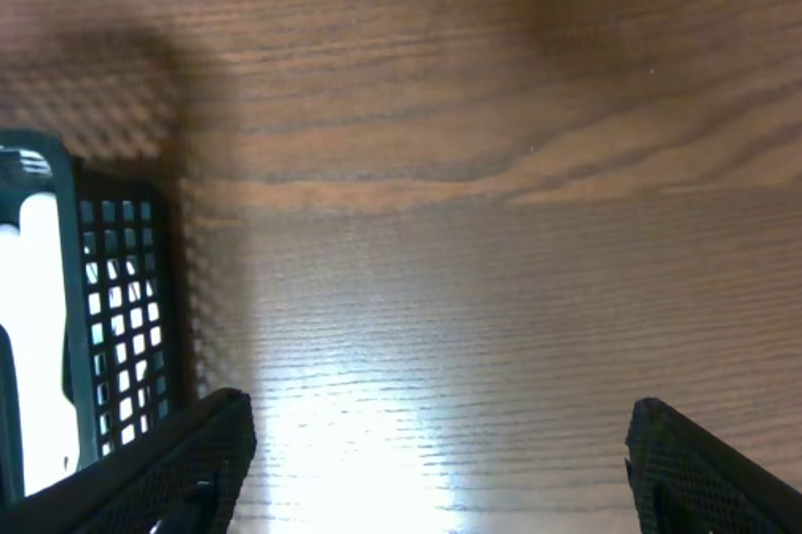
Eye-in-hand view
[request] The white plastic utensil handle located at 18,257, left or right of the fingertips, and how much?
[reply] left by 21.6 centimetres
[request] What's the approach-axis offset to the white plastic utensil handle located at 18,257 from the fingertips?
[reply] 16.3 centimetres
